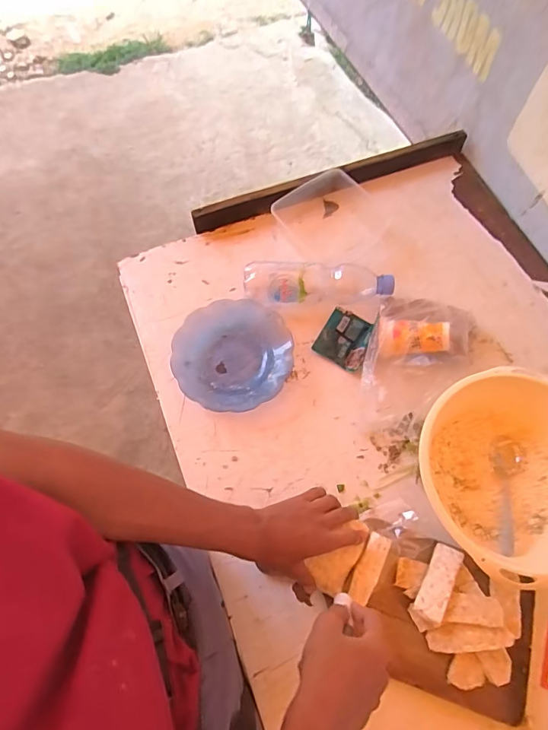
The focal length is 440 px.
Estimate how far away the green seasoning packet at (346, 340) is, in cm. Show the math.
Edges: (358, 316), (333, 363)
Real size: about 8.5 cm
Size in pixels = sqrt((358 - 333)^2 + (363 - 316)^2) = 53 px
Distance from the camera = focal length * real size / size in pixels = 440 * 8.5 / 53 = 70.6 cm
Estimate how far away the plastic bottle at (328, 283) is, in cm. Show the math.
Edges: (243, 282), (395, 282)
Real size: about 24.6 cm
Size in pixels = 395 - 243 = 152 px
Distance from the camera = focal length * real size / size in pixels = 440 * 24.6 / 152 = 71.2 cm
